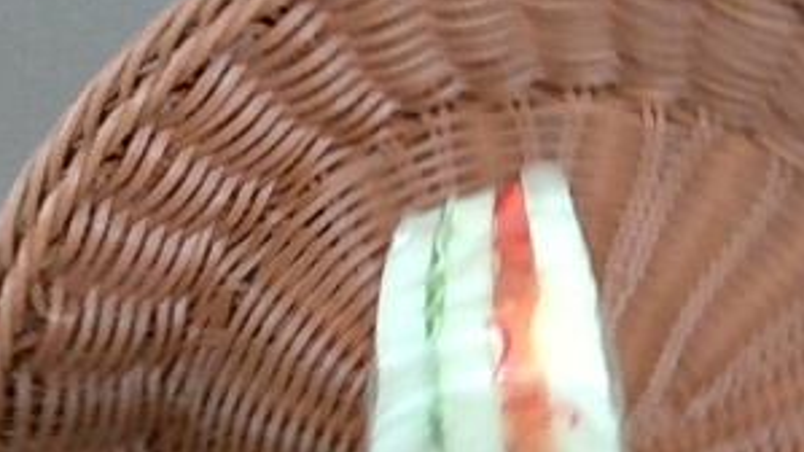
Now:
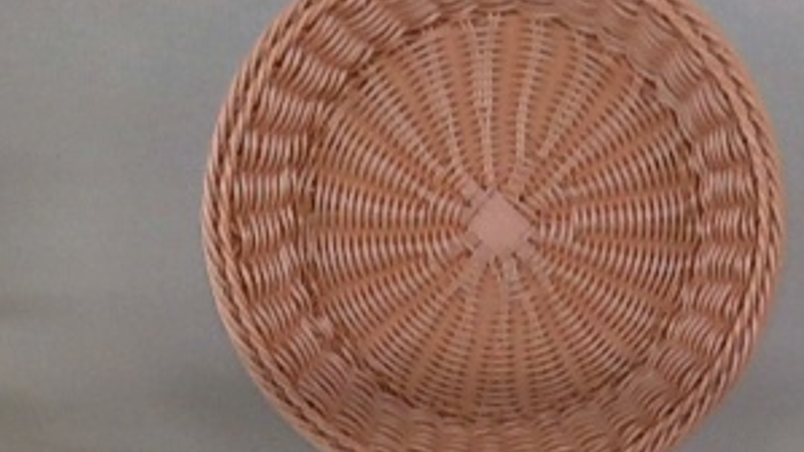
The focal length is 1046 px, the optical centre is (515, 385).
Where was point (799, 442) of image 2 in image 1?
out of view
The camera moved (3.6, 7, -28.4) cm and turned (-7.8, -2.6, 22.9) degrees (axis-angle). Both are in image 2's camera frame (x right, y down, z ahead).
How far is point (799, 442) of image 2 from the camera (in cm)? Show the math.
In image 1: out of view, so can't triangulate
Estimated depth ≈ 60.9 cm
